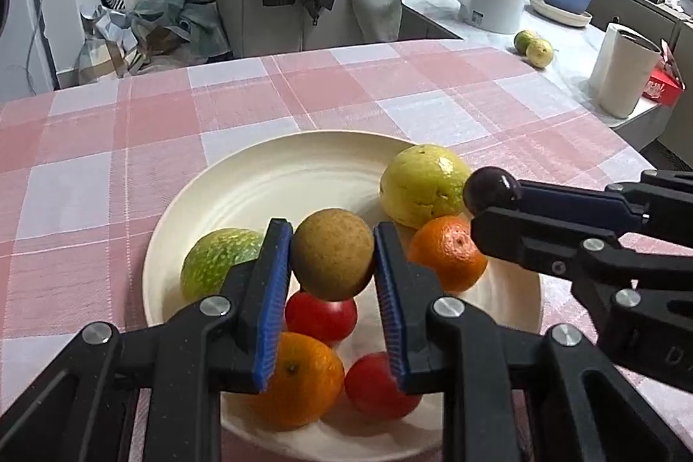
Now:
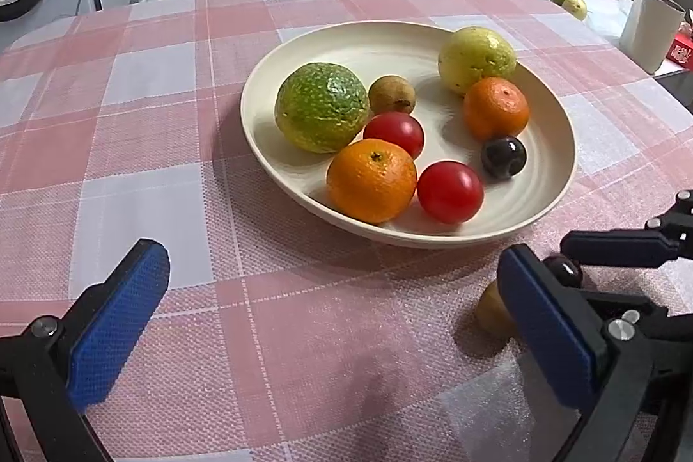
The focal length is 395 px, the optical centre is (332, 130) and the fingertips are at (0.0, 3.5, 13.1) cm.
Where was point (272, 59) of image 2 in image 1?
[186, 195]
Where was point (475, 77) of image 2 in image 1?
[423, 215]
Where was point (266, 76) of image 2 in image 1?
[178, 222]
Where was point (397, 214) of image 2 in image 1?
[324, 414]
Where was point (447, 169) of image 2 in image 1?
[376, 366]
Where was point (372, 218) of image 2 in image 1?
[293, 425]
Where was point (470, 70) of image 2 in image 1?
[417, 207]
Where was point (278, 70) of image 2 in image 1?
[193, 212]
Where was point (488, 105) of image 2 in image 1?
[437, 257]
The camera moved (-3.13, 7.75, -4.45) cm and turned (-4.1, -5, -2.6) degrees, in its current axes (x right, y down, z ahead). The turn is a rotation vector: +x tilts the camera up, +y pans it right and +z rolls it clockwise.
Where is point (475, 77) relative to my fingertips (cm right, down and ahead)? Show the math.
Same point in image 1: (423, 215)
Lens distortion: small
Without the rotation = (423, 215) rotated by (4.1, 5, 2.6) degrees = (455, 192)
Disparity in y = 192 - 77 = 115 px
Pixels from centre = 192 - 130 = 62 px
Depth = (focal length * move down - pixels from centre * move ahead) / disparity = (395 * 7.75 - 62 * (-4.45)) / 115 = (3061.25 - (-275.9)) / 115 = 3337.15 / 115 = 29.0 cm
Right of the camera: about 11.1 cm
Down from the camera: about -4.1 cm
From the fingertips = (right, down, depth) - fingertips = (11.1, -4.1, 29.0) - (0.0, 3.5, 13.1) = (11.1, -7.6, 15.9) cm
Between the fingers? no
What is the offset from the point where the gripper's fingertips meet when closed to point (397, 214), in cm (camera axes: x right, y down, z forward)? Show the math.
Same point in image 1: (324, 414)
Lens distortion: too large to triangulate
Depth by eye: about 20.5 cm
Right of the camera: about 3.5 cm
Down from the camera: about 4.5 cm
From the fingertips = (right, down, depth) - fingertips = (3.5, 4.5, 20.5) - (0.0, 3.5, 13.1) = (3.5, 1.0, 7.4) cm
Between the fingers? no
